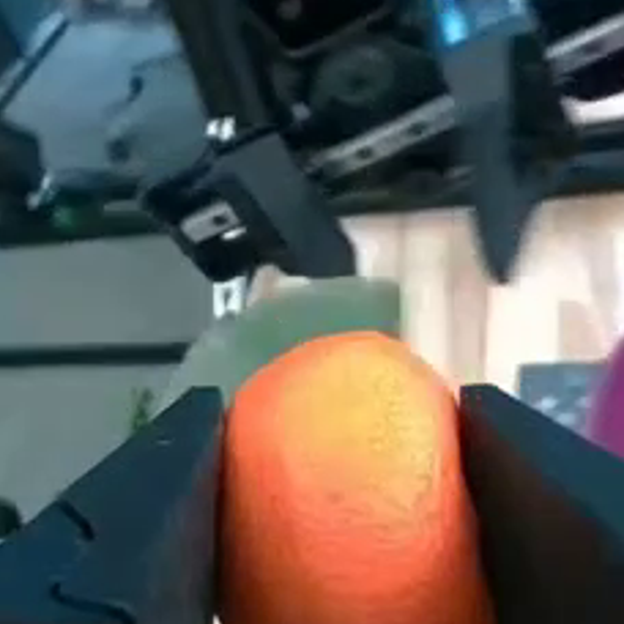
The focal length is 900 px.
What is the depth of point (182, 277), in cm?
218.5
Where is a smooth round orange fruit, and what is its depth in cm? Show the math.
Location: (354, 611)
Edge pixels: (219, 562), (472, 519)
Size in pixels = √((472 − 219)² + (562 − 519)²) = 257 px
Actual size ≈ 2.6 cm
Distance from the camera = focal length × actual size ÷ size in pixels = 900 × 2.6 ÷ 257 = 9.1 cm
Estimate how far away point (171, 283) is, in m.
2.18
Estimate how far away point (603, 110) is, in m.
0.73
